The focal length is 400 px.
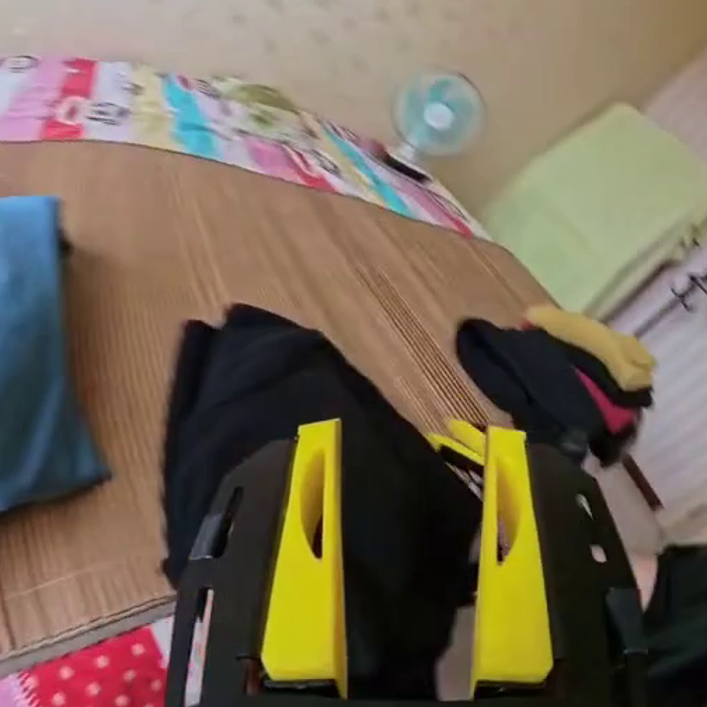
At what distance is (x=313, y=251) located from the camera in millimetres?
782

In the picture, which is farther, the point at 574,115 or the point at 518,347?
the point at 574,115

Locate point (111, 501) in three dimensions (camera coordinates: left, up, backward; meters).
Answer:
(0.209, -0.113, -0.289)

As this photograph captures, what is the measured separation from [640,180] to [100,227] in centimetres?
264.8

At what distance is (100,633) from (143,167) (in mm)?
787

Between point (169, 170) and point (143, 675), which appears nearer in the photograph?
point (143, 675)

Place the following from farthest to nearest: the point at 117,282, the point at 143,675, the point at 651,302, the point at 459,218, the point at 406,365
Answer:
1. the point at 651,302
2. the point at 459,218
3. the point at 406,365
4. the point at 117,282
5. the point at 143,675

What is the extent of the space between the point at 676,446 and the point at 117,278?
3.133 m

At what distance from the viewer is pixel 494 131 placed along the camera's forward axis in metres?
2.027

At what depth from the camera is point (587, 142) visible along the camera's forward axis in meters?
2.129

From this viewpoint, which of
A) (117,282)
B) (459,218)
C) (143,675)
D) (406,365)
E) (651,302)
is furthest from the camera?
(651,302)

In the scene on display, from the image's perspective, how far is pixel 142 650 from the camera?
8.53 inches

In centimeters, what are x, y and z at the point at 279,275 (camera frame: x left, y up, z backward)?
(12.3, 13.0, -66.1)

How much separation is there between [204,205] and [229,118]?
0.652 metres

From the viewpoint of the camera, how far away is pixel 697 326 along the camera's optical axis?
1979 millimetres

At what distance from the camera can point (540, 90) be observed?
6.125ft

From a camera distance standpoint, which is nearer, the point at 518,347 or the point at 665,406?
the point at 518,347

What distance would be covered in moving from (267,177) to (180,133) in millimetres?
265

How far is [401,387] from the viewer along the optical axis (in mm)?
600

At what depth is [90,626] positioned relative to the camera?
8.27 inches

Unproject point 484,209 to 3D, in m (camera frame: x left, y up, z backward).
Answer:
(-0.848, 1.001, -2.537)

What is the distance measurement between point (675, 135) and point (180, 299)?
3.187m

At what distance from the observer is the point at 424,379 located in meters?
0.649
